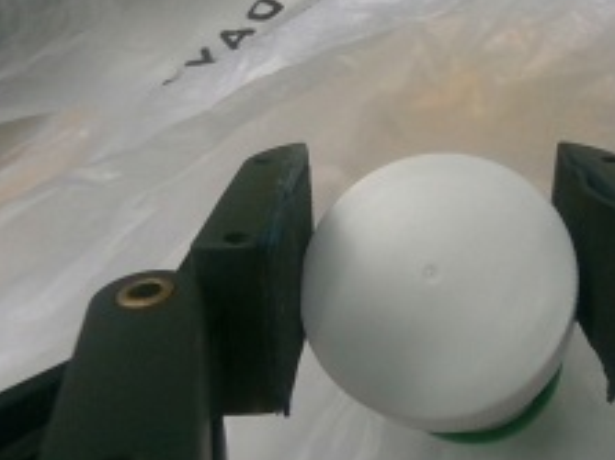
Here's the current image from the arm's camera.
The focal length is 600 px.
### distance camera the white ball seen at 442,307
Approximately 8.5 centimeters.

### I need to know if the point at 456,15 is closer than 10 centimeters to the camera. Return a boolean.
False

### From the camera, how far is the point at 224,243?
Approximately 8.1 centimeters.

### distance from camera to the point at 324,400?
Approximately 16.3 centimeters.

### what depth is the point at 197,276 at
Approximately 8.2 centimeters.

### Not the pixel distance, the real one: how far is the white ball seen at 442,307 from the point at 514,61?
Approximately 16.1 centimeters.

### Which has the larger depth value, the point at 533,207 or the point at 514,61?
The point at 514,61.

